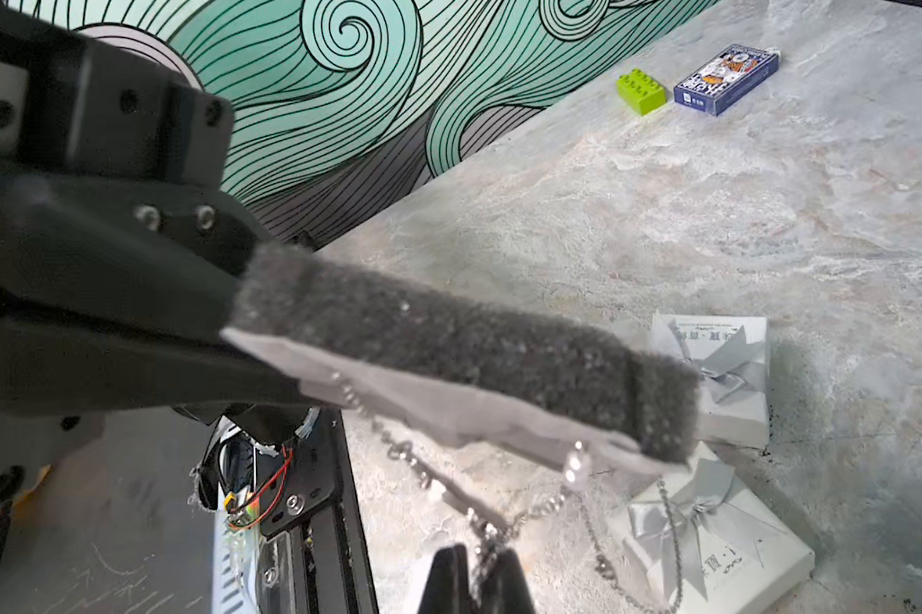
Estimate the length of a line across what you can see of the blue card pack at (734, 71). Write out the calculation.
Physical size: about 10.6 cm
Endpoints: (687, 107), (766, 49)
Size in pixels = sqrt((766 - 687)^2 + (107 - 49)^2) = 98 px
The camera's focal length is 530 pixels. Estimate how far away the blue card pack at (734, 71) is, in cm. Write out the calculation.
Distance from the camera = focal length * physical size / size in pixels = 530 * 10.6 / 98 = 57.3 cm
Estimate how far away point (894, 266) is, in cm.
38.6
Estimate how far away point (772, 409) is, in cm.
35.1
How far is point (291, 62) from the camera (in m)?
0.627
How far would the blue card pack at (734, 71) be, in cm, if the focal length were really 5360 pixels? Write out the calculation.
Distance from the camera = focal length * physical size / size in pixels = 5360 * 10.6 / 98 = 579.8 cm
